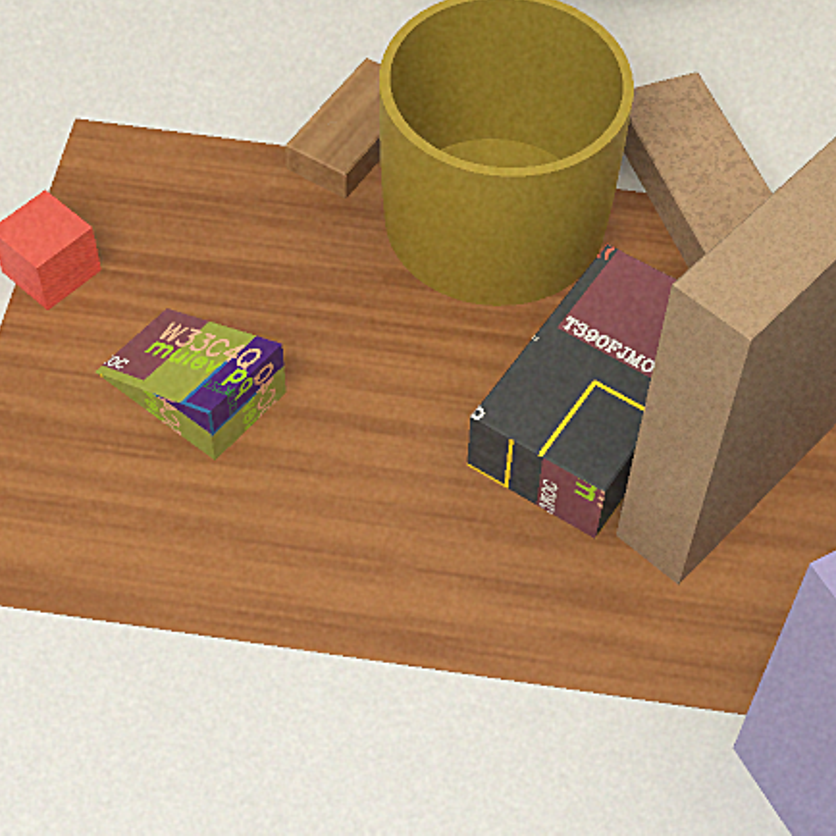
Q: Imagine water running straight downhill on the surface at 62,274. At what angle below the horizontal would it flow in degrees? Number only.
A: 90
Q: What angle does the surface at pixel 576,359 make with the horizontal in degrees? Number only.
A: 0
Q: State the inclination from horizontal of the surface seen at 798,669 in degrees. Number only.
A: 90
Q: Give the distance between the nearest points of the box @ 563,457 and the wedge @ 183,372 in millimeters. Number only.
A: 77
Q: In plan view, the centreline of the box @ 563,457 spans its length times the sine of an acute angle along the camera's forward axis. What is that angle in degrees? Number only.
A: 56
